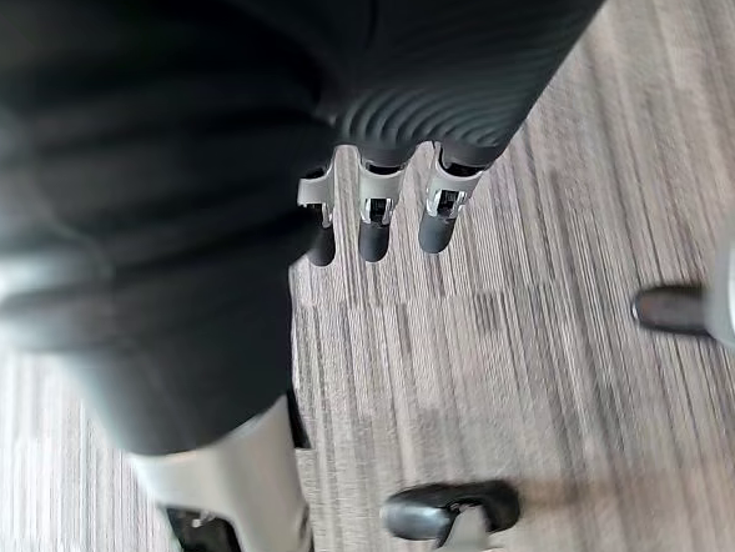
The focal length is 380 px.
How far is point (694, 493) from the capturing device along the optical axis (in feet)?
1.542

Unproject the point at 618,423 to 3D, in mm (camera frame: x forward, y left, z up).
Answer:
(504, -325, -192)

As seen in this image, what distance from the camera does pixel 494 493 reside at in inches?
20.30

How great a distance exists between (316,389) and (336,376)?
41mm

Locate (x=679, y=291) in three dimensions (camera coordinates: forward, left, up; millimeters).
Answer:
(464, -367, -19)

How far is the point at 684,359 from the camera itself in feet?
1.635

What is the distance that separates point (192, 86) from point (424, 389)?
57.1cm

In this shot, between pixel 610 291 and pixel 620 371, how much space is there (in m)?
0.106

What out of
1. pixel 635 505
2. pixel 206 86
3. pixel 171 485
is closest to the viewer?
pixel 206 86

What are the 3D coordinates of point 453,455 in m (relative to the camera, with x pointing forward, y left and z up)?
(0.544, -0.123, -0.257)

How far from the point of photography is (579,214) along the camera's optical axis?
1.824 feet

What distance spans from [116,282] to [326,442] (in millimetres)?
614

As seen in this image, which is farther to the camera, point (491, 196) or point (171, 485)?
point (491, 196)

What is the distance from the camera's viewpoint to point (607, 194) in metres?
0.551

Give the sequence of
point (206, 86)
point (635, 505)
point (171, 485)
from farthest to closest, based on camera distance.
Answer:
1. point (635, 505)
2. point (171, 485)
3. point (206, 86)

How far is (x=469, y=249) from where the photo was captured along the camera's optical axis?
1.910 ft

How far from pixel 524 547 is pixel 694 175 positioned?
545mm

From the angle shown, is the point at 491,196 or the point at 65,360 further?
the point at 491,196

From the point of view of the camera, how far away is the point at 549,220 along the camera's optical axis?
1.849ft

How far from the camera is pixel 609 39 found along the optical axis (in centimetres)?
57.9

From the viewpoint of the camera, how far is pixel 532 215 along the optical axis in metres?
0.570

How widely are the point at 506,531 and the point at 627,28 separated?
736 mm
